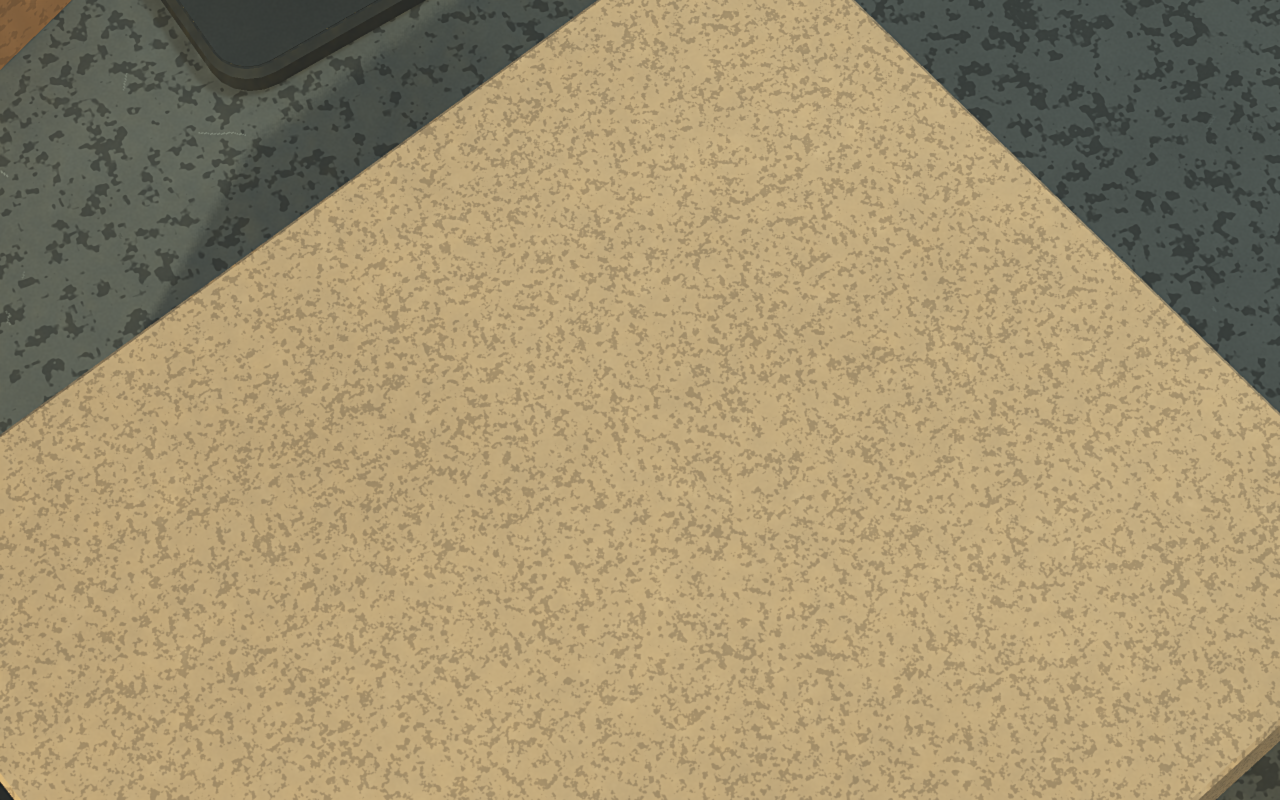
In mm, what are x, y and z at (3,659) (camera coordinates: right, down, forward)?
(-103, 42, 404)

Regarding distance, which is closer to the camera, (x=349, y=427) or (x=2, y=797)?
(x=349, y=427)

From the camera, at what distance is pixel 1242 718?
0.402 m

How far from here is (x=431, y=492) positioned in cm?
41.6

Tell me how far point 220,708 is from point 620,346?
0.091 m

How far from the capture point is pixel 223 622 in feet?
1.334

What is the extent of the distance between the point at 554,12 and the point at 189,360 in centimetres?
14.7

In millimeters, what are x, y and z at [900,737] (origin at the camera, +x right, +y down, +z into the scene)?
(42, 54, 400)

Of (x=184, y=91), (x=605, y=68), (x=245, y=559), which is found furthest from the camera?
(x=184, y=91)

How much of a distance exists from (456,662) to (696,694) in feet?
0.129

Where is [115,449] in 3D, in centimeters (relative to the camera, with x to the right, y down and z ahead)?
(-8.8, 0.8, 41.8)

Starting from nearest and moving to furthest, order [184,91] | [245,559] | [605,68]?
1. [245,559]
2. [605,68]
3. [184,91]

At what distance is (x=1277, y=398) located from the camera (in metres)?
0.502

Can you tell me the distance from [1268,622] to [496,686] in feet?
0.416

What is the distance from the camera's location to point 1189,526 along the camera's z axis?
16.34 inches

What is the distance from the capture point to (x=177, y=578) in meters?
0.410

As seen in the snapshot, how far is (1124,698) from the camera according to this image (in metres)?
0.403

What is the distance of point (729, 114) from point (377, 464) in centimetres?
9.0

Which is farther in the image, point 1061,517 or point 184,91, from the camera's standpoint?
point 184,91

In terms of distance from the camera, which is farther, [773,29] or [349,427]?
[773,29]

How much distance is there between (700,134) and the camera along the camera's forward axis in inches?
17.43

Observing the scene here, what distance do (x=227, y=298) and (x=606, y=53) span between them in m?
0.081

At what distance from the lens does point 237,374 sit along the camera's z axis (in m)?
0.424
